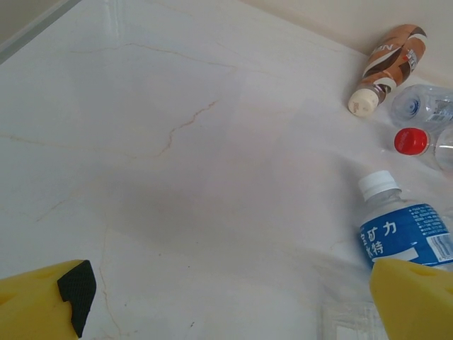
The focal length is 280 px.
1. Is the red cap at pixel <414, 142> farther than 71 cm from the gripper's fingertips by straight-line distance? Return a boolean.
false
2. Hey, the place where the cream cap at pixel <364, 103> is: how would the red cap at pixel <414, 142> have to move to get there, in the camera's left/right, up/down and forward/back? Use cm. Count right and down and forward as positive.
(-3.4, -5.1, 4.0)
